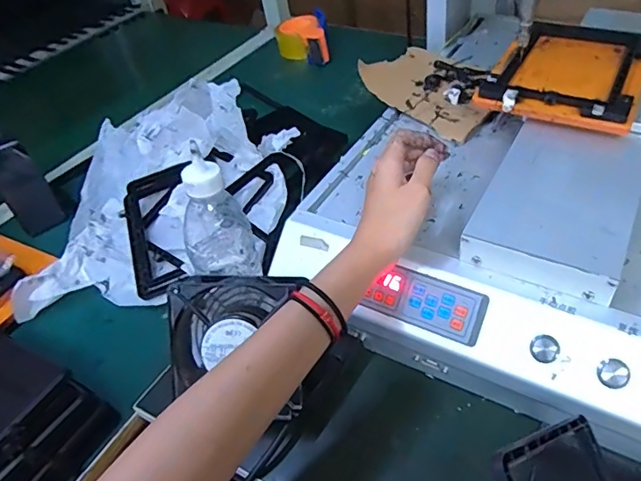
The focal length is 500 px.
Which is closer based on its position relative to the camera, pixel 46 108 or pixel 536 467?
pixel 536 467

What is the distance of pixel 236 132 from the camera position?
651 millimetres

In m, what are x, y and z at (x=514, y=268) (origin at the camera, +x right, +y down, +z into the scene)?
(0.159, 0.023, 0.387)

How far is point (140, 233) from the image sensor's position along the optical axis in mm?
649

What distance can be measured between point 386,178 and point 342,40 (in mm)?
734

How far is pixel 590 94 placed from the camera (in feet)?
1.554

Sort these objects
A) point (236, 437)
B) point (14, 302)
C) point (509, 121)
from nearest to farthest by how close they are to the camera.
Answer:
1. point (236, 437)
2. point (509, 121)
3. point (14, 302)

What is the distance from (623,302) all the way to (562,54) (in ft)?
1.039

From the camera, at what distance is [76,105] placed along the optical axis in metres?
1.361

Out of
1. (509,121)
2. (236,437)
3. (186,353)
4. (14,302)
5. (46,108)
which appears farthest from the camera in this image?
(46,108)

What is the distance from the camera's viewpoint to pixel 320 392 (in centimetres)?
46.1

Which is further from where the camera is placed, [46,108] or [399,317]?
[46,108]

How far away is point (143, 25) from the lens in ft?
4.527

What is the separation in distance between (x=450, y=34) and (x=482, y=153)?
29.2 cm

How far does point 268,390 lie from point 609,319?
253 millimetres

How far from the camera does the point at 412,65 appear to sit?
0.639 m

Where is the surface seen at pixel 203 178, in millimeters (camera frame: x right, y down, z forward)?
(-95, -52, 426)

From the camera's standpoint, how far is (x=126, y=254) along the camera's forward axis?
654mm

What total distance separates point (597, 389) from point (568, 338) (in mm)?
41

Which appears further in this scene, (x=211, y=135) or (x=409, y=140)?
(x=211, y=135)

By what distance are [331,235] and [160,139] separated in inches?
13.39

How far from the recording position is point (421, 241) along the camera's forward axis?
43.4cm

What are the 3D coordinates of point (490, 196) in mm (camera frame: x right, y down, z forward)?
(149, -39, 420)
